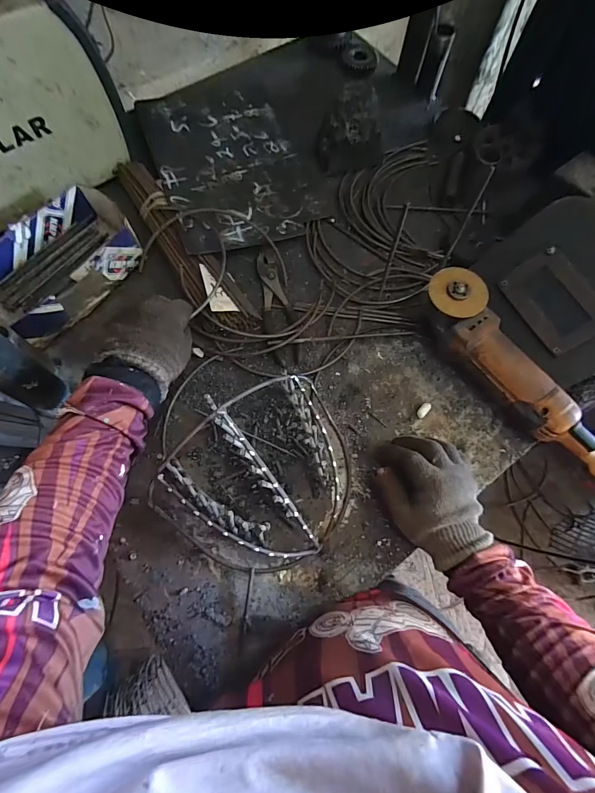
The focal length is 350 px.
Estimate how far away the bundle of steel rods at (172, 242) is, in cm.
55.1
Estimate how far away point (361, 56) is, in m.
0.731
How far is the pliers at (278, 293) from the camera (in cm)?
54.5
